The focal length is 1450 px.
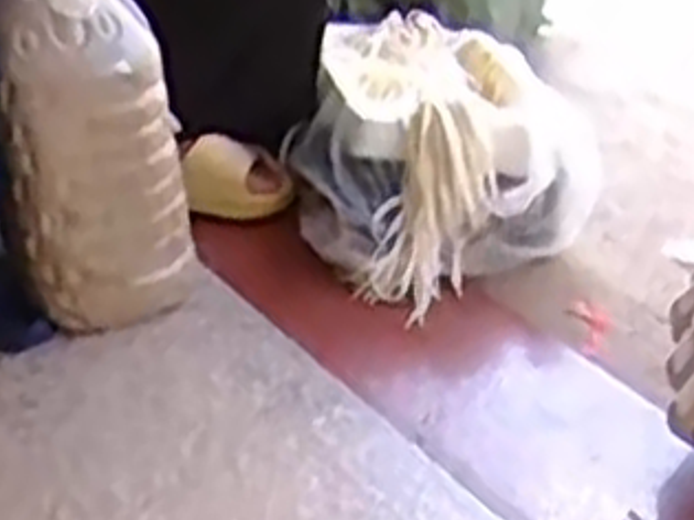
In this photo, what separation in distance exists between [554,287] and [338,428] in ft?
1.27

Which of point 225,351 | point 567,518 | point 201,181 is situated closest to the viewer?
point 567,518

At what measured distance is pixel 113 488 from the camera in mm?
1339

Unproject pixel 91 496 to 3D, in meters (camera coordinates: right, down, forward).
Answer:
(-0.228, 0.213, 1.332)

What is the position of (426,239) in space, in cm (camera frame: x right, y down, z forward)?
(8.9, -2.3, 163.1)

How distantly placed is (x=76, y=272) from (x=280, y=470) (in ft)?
1.08

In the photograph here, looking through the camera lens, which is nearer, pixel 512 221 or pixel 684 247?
pixel 512 221

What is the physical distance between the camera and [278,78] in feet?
5.99

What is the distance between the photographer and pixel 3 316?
1561 millimetres

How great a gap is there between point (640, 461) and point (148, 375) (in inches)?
20.13

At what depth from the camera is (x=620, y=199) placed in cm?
200.7

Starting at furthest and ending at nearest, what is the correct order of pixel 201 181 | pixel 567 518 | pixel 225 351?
pixel 201 181 → pixel 225 351 → pixel 567 518

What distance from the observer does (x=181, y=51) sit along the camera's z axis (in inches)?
71.14

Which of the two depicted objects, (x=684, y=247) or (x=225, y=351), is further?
(x=684, y=247)

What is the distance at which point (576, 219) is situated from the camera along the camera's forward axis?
72.42 inches

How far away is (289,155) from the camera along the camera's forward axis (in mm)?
1805

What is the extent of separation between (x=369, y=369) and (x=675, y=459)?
393 millimetres

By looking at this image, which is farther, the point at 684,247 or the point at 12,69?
the point at 684,247

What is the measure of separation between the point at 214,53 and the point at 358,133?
0.25 m

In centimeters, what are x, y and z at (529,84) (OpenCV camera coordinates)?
(23.6, -22.6, 187.0)

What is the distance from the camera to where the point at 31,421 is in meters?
1.44

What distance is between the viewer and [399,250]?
1628 millimetres

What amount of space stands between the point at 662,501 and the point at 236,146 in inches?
30.69
